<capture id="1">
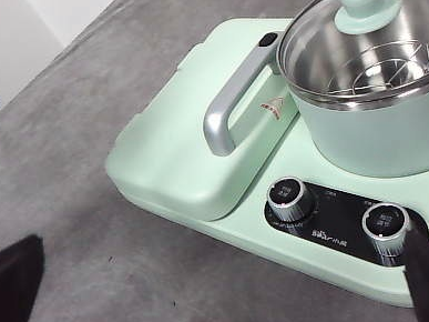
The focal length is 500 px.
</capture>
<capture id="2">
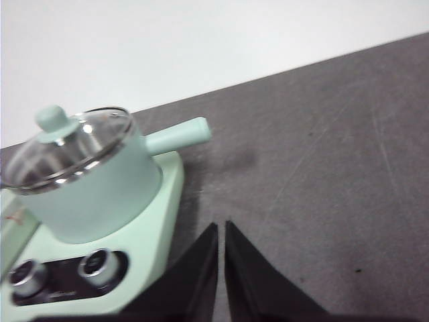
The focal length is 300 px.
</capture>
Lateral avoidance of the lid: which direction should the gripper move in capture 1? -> left
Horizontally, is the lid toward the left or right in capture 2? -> left
